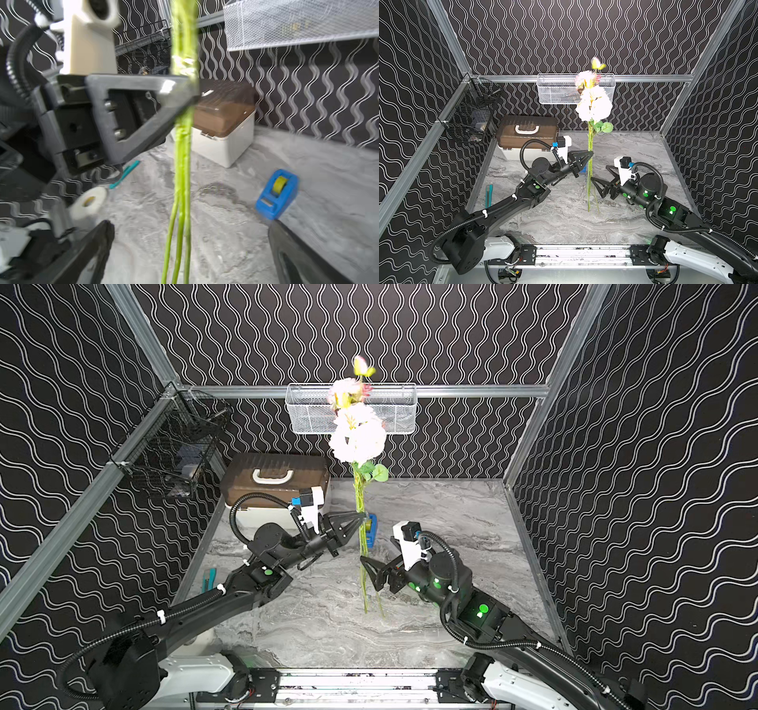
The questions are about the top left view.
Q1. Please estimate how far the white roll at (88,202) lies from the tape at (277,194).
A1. Approx. 63.7 cm.

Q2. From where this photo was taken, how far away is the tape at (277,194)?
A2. Approx. 39.2 cm.

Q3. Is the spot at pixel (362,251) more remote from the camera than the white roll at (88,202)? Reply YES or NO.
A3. NO.

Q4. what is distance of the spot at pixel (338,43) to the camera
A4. Approx. 41.3 cm.

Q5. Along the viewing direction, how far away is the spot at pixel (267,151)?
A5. Approx. 55.5 cm.

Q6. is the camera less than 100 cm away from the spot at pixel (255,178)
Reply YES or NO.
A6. YES.

